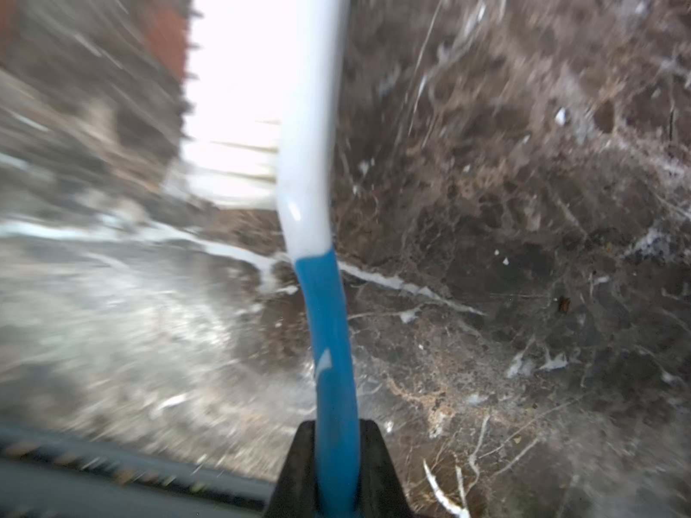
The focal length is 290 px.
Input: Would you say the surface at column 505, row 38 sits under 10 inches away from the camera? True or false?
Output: true
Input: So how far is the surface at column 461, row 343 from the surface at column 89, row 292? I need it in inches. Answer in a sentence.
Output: It's about 7 inches.
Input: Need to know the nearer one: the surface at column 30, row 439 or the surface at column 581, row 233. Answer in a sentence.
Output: The surface at column 30, row 439 is in front.
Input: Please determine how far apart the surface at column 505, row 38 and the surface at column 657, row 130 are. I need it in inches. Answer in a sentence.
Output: I get 4 inches.
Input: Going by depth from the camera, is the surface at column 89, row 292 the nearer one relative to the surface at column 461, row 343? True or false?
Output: true
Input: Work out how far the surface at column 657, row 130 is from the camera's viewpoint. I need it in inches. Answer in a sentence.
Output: That's 7 inches.
